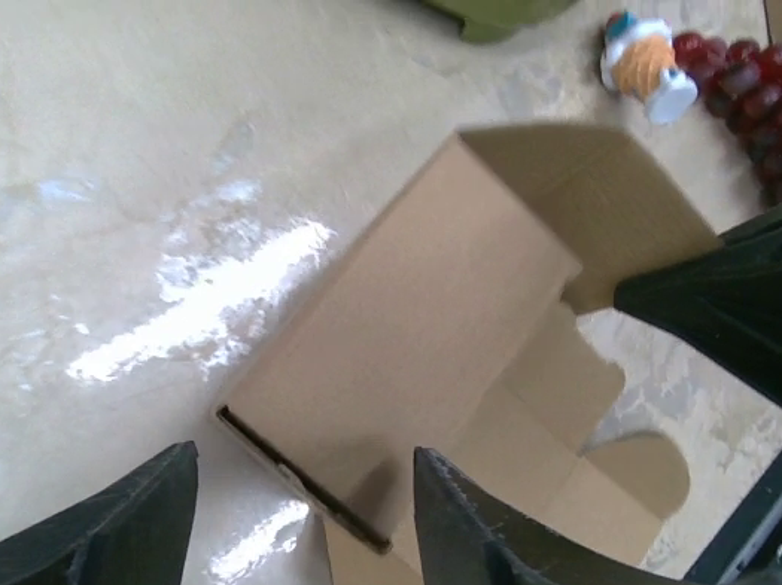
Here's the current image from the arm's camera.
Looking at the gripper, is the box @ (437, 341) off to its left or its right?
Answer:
Right.
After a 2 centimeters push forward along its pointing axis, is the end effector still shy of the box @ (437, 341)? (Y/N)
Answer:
Y.
